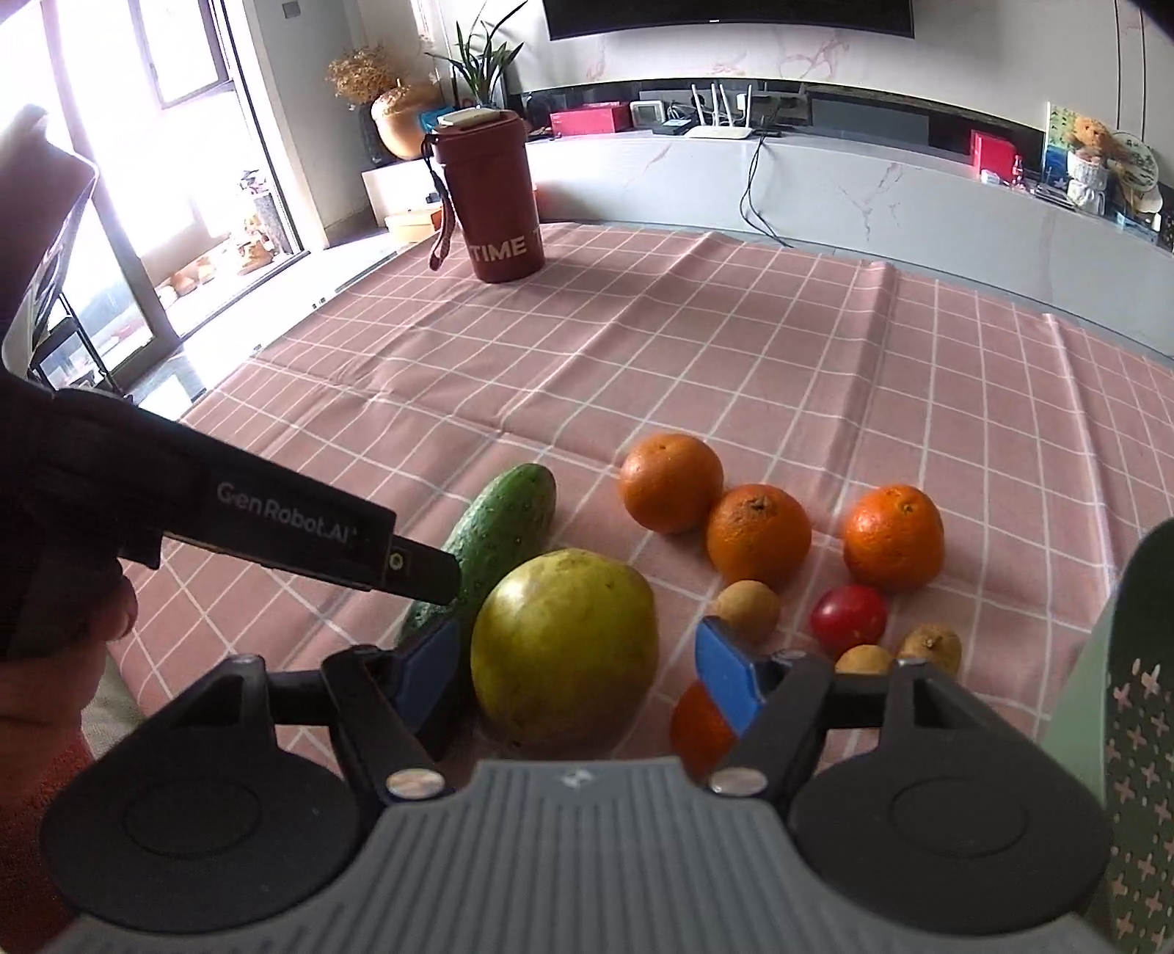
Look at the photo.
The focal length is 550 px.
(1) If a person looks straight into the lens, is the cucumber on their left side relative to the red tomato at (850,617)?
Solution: no
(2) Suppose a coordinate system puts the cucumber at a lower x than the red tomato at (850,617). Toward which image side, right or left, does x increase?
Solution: right
